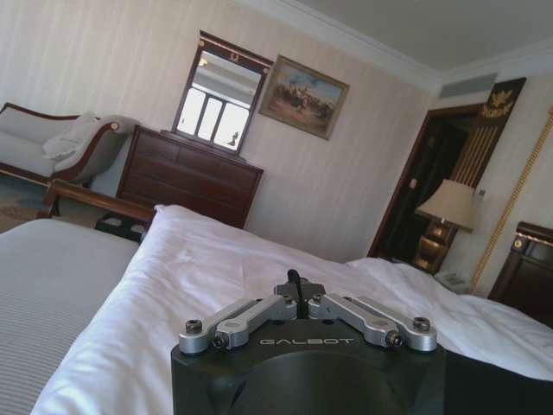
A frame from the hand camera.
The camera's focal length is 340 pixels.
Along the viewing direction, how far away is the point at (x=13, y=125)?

3.0 m

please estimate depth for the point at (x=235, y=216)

3.2 m

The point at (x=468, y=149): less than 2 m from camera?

no

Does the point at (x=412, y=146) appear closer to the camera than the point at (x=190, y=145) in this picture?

no

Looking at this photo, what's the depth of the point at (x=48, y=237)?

1.3 m

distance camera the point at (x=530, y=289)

2.1 m

